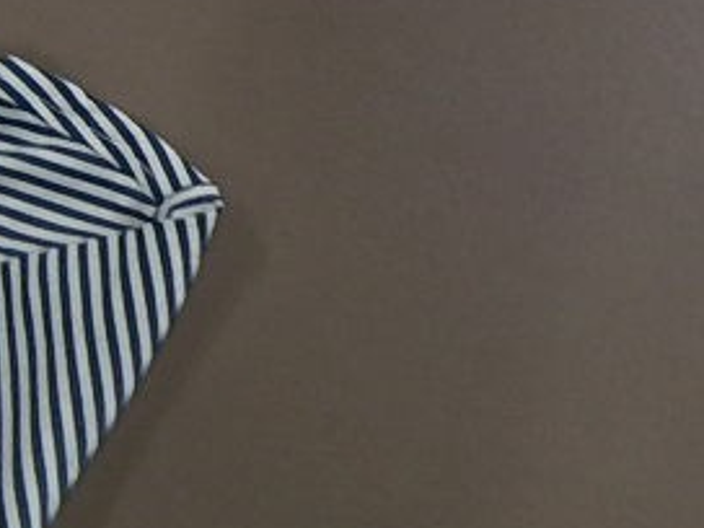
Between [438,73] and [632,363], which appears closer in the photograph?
[632,363]

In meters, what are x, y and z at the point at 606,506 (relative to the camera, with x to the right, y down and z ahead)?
(0.076, 0.072, 0.354)

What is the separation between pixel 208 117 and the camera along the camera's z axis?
1.283ft

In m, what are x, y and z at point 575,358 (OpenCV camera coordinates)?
(0.068, 0.029, 0.362)

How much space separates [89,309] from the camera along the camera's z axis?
37.8 centimetres

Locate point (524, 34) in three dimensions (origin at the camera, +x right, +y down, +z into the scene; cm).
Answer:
(5.5, -7.4, 38.1)

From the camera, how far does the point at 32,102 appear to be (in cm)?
39.0

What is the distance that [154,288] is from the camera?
377 millimetres

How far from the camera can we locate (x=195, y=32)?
396 mm

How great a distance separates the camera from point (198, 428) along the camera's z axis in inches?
14.76

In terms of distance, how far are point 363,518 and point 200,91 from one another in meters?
0.144

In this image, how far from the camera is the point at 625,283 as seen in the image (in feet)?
1.194

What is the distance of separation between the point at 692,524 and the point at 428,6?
0.597ft

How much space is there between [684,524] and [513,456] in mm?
54

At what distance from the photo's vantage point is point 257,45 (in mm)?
392

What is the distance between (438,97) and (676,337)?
107 mm

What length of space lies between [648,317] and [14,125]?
0.208m

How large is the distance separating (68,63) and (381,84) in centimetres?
10.2

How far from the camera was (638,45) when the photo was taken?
0.376m
